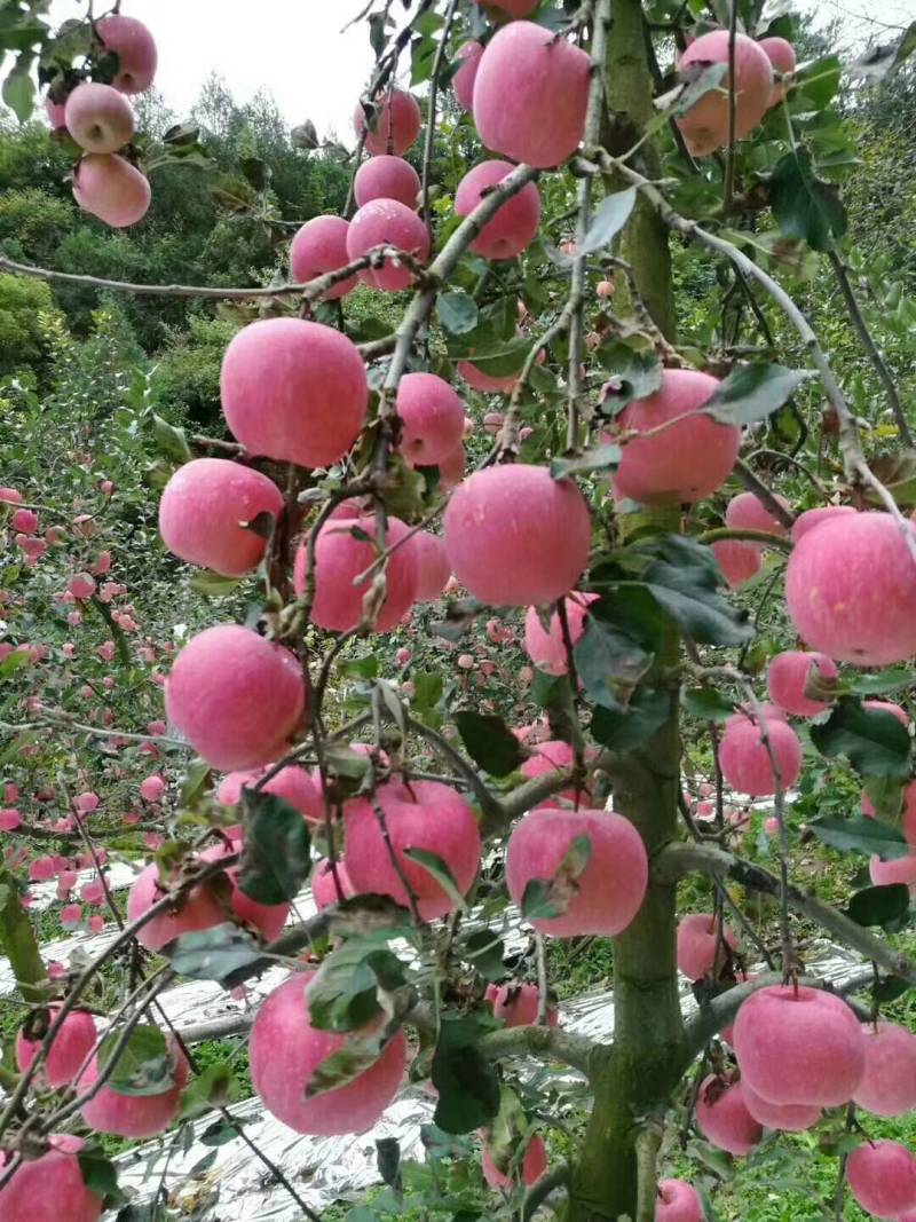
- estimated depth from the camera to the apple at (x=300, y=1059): 29.1 inches
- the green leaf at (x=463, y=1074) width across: 1.4 inches
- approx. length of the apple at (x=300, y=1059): 3.5 inches
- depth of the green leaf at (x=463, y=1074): 30.6 inches
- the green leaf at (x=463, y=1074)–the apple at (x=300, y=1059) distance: 3.9 inches
